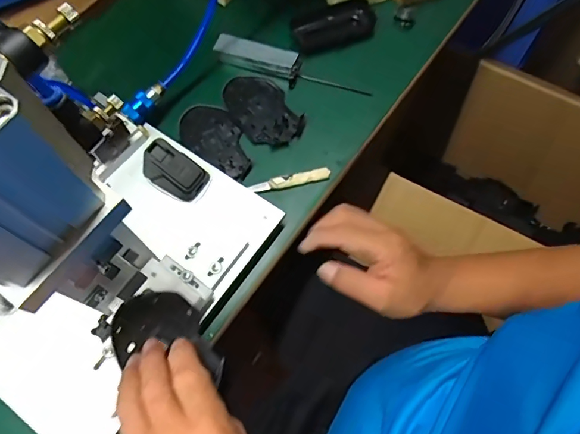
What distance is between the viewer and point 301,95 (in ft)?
1.838

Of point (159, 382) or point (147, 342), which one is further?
point (147, 342)

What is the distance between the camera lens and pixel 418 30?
0.613m

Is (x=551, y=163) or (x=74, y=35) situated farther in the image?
(x=551, y=163)

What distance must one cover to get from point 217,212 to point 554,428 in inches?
13.69

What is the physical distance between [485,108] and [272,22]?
0.554 metres

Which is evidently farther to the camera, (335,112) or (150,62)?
(150,62)

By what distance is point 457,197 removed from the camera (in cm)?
106.2

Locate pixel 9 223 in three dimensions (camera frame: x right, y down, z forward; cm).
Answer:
(-11.5, 0.3, 18.1)

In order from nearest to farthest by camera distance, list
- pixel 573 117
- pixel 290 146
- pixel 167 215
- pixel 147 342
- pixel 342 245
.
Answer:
pixel 147 342 → pixel 342 245 → pixel 167 215 → pixel 290 146 → pixel 573 117

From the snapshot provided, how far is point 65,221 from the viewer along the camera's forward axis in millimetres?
207

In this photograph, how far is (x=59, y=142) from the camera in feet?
0.633

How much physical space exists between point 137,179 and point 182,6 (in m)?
0.317

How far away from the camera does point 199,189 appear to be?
489 mm

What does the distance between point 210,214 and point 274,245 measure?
0.263 feet

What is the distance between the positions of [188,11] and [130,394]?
55.0 centimetres

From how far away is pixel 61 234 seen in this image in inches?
8.29

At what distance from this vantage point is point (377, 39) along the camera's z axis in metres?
0.613

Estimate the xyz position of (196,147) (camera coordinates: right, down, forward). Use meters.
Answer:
(-0.113, -0.084, 0.536)

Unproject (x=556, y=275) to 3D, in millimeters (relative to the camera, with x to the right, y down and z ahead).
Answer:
(256, 56, 427)

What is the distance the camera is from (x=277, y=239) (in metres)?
0.504

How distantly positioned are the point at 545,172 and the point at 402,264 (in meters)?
0.788

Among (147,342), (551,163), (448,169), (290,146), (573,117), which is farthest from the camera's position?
(448,169)
